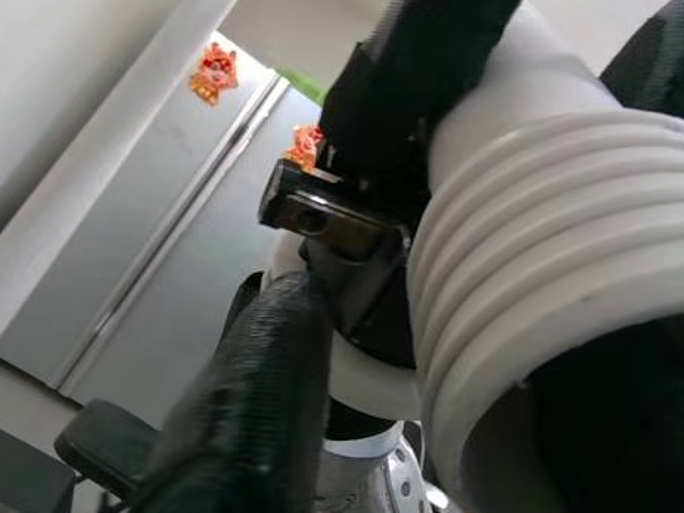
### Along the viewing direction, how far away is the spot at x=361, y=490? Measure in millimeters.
The spot at x=361, y=490 sits about 223 millimetres away.

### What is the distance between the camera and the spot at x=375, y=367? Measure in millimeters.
About 139 millimetres.

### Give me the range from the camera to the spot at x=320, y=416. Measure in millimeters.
It's 70 millimetres away.

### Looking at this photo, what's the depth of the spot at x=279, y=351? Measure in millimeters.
Looks like 71 millimetres.

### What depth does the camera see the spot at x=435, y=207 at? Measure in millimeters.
It's about 75 millimetres away.

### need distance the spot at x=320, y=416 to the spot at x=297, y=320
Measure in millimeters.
It's about 13 millimetres.

